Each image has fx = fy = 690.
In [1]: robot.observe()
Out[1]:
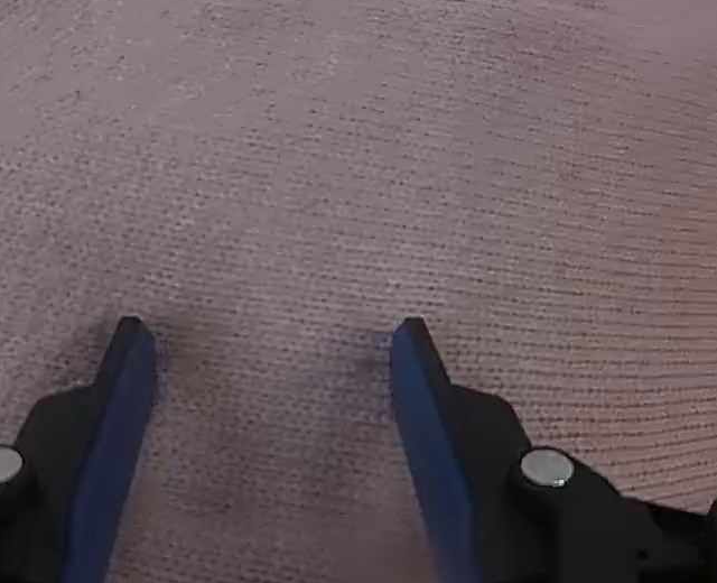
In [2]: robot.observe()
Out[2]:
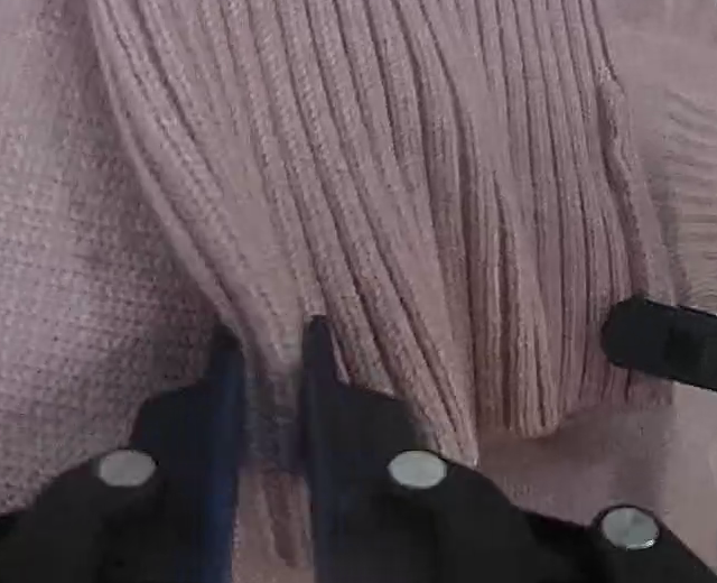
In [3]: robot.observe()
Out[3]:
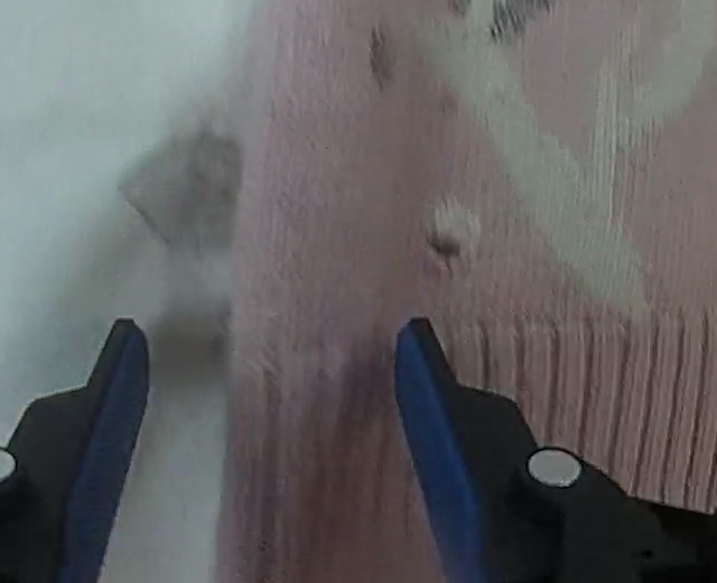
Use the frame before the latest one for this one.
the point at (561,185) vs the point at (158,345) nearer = point at (158,345)
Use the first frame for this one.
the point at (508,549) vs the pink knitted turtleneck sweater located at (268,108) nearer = point at (508,549)
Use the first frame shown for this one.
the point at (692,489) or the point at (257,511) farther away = point at (692,489)
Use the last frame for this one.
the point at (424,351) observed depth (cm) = 11.4
